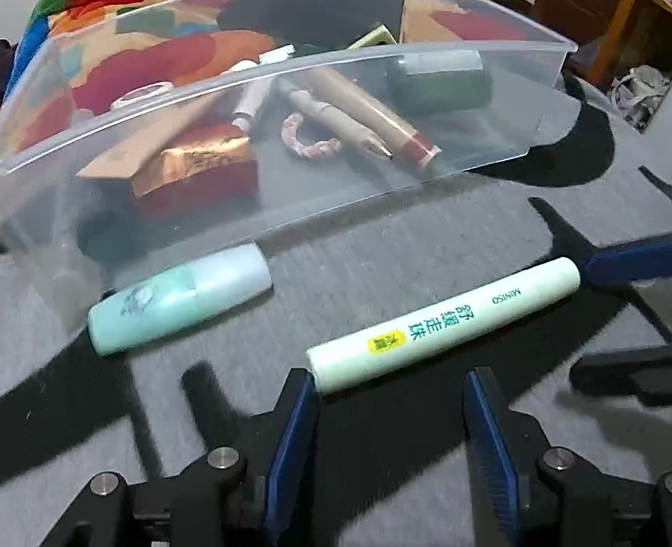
Prompt: Tell me the distance between the camera and the grey table near (x=52, y=433).
Options: 55 millimetres | 116 millimetres
Response: 116 millimetres

Prompt: how far away is the shorter mint tube near (x=180, y=300) from the camera in this shot
Options: 90 millimetres | 213 millimetres | 58 millimetres | 138 millimetres
Response: 138 millimetres

Prompt: What's the distance between the long pale-green tube near (x=443, y=325) and the grey table near (x=52, y=433)?
Options: 95 millimetres | 144 millimetres
Response: 144 millimetres

Prompt: Which one is deeper in the image, pixel (x=123, y=167) or pixel (x=275, y=434)?
Options: pixel (x=275, y=434) | pixel (x=123, y=167)
Response: pixel (x=123, y=167)

Prompt: What is the direct line distance between pixel (x=412, y=90) and pixel (x=48, y=156)?
Options: 128 millimetres | 73 millimetres
Response: 128 millimetres

Prompt: Give me the depth of the long pale-green tube near (x=443, y=325).
Options: 128 millimetres | 225 millimetres
Response: 128 millimetres

Prompt: How far away from the viewer does pixel (x=412, y=90) sit?
Options: 144 millimetres | 239 millimetres | 399 millimetres | 86 millimetres
Response: 144 millimetres

